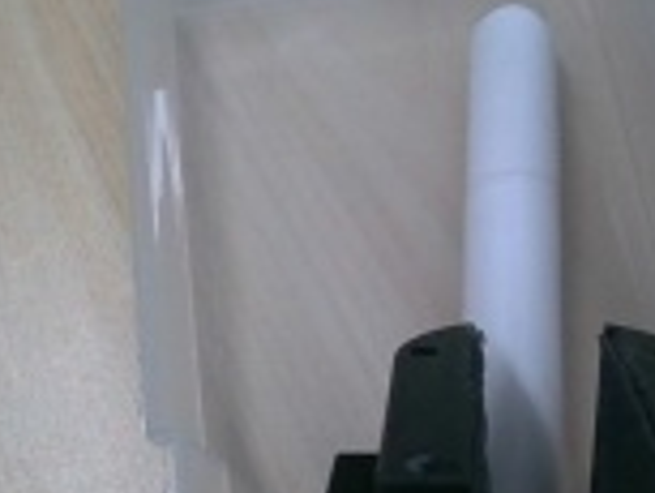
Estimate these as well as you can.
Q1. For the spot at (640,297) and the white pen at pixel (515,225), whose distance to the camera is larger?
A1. The spot at (640,297).

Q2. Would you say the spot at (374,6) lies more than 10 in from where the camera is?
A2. No.

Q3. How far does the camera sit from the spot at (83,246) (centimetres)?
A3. ~14.3 cm.

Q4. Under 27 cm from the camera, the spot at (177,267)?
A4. Yes.

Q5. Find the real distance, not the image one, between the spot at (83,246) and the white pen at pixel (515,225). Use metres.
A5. ~0.069 m.

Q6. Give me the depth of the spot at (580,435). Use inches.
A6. ~4.1 in.

